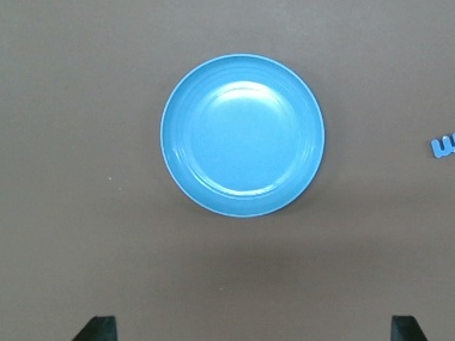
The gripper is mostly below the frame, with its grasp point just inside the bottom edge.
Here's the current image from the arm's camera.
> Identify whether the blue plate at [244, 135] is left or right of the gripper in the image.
left
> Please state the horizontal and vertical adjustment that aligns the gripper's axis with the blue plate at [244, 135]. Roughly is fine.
4 cm left, 5 cm up
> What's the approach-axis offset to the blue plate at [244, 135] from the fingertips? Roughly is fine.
41 cm
